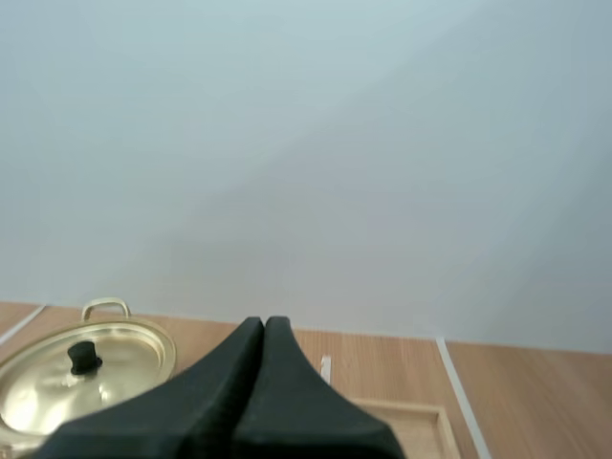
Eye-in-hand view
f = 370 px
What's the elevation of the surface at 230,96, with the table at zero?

Its height is 32.4 centimetres.

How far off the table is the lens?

The camera is at 33.8 centimetres.

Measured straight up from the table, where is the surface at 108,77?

It's 34.1 centimetres up.

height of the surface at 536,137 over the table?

It's 29.6 centimetres up.

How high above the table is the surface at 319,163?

Its height is 25.0 centimetres.

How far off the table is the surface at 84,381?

It's 7.8 centimetres up.

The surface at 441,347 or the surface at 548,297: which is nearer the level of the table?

The surface at 441,347 is lower.

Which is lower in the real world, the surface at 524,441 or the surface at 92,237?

The surface at 524,441 is lower.

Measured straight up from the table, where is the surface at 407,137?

It's 28.8 centimetres up.

